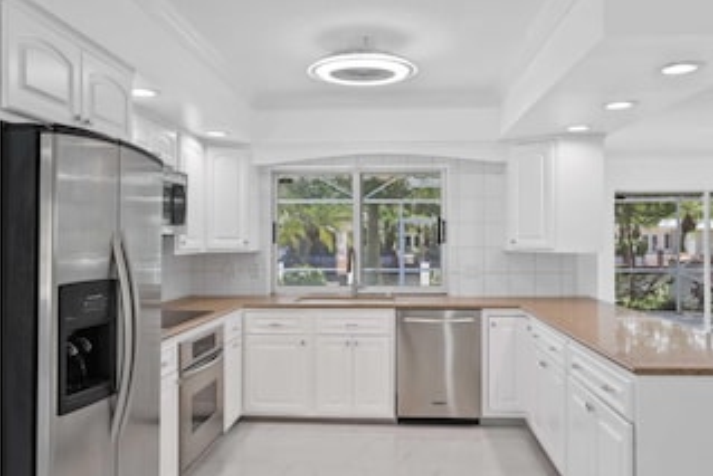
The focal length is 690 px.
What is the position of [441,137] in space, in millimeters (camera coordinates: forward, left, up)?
(5357, -658, 780)

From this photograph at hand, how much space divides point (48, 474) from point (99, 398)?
29 cm

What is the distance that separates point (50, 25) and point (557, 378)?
2.95m

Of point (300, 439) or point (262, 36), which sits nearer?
point (262, 36)

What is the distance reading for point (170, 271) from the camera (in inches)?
207

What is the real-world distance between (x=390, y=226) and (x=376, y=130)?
2.80ft

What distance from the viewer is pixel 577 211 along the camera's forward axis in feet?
16.1

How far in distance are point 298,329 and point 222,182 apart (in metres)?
1.26

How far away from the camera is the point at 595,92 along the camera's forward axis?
3.42 metres

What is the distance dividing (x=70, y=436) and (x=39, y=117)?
1.00m

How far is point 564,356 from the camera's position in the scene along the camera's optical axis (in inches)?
142

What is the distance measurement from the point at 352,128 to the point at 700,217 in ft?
16.8

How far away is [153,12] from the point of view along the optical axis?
10.1ft

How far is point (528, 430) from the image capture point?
481 cm

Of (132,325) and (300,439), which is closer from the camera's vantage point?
(132,325)

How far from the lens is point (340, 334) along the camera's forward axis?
500 centimetres

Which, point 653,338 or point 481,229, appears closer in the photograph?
point 653,338

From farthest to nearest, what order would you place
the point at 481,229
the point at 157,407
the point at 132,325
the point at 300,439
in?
the point at 481,229
the point at 300,439
the point at 157,407
the point at 132,325

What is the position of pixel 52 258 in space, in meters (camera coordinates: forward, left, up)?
(2.01, 0.88, -0.06)

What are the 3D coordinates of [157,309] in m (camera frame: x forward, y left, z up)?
(2.80, 0.81, -0.29)

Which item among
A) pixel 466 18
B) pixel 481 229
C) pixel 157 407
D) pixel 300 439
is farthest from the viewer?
pixel 481 229

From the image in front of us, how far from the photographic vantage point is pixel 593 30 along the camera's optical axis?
8.45 ft

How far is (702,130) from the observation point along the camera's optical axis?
6.68 metres
